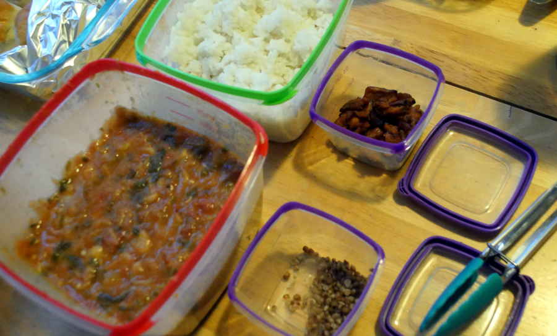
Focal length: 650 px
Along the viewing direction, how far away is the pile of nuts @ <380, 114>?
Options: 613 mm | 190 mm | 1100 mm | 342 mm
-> 613 mm
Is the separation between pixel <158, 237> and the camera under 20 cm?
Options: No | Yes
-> No
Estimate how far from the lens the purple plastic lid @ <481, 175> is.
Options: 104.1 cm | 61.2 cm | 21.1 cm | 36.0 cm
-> 61.2 cm
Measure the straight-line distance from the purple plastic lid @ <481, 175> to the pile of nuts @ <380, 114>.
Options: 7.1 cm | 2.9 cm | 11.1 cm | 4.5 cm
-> 11.1 cm
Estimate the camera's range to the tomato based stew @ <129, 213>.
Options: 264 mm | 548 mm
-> 548 mm
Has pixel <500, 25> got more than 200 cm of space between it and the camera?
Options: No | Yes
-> No
